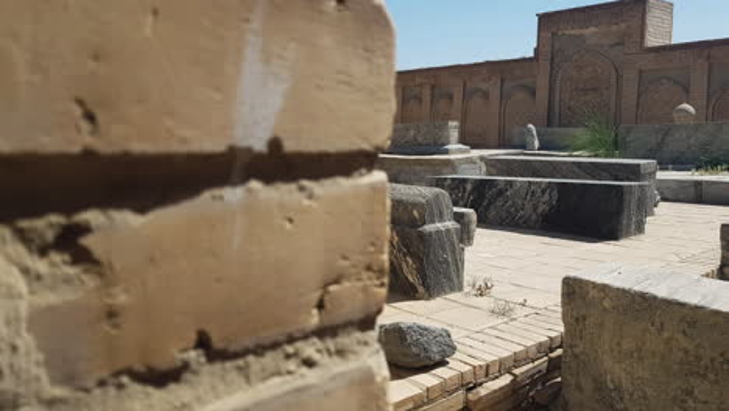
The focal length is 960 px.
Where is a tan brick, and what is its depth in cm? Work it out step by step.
Location: (220, 276)
Opposite edges: (33, 335), (385, 223)
Size in pixels = √((385 − 33)² + (335 − 223)²) = 369 px
Real size ≈ 24.0 cm
Distance = focal length × real size ÷ size in pixels = 960 × 24.0 ÷ 369 = 62.4 cm
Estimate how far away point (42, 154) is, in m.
0.615
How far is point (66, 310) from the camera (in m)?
0.617
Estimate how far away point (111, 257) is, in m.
0.619
